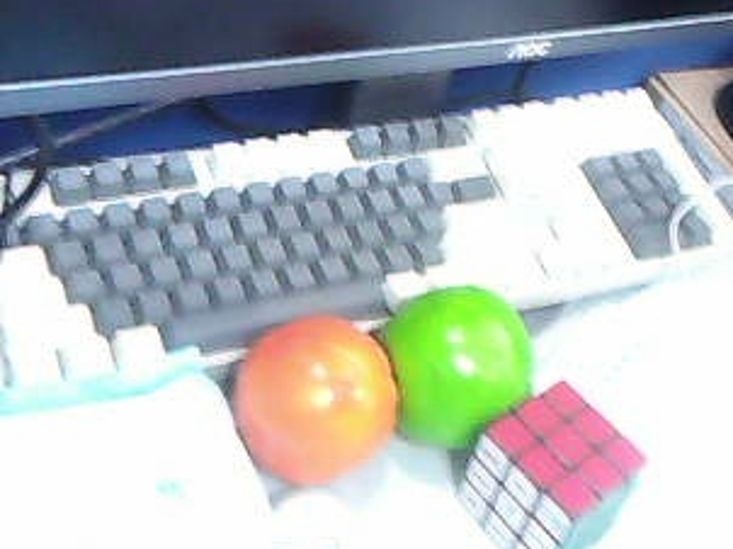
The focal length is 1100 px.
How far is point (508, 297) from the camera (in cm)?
60.8
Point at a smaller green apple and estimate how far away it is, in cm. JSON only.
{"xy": [455, 341], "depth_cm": 51.8}
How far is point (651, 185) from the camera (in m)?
0.688
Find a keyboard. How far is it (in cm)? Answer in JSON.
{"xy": [542, 202], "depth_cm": 66.0}
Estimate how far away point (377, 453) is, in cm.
55.2
